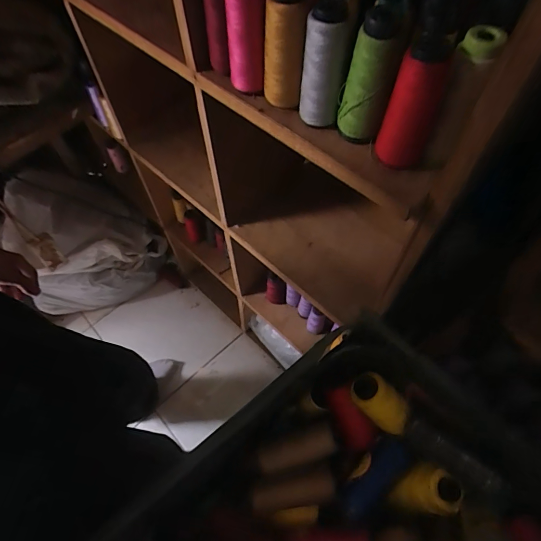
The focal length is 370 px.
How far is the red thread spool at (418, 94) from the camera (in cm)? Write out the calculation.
Edges: (434, 41), (392, 168)
Real size ≈ 12.0 cm
Size in the image = √((434 - 392)² + (168 - 41)²) = 134 px
Depth = focal length · real size / size in the image = 370 · 12.0 / 134 = 33.1 cm
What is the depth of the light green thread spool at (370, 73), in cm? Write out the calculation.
Edges: (390, 6), (353, 142)
Real size ≈ 13.1 cm
Size in the image = √((390 - 353)² + (142 - 6)²) = 141 px
Depth = focal length · real size / size in the image = 370 · 13.1 / 141 = 34.4 cm
